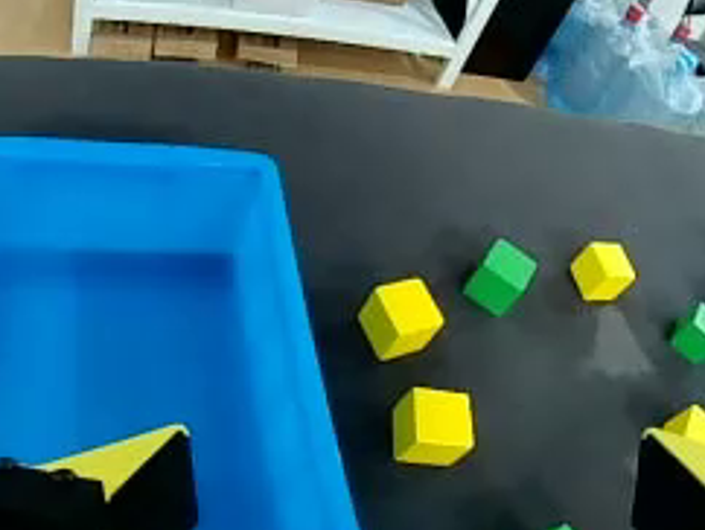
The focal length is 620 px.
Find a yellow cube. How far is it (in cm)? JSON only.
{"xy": [400, 315], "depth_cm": 31.6}
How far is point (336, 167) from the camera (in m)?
0.41
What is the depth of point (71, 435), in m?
0.23
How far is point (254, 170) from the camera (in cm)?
28.5
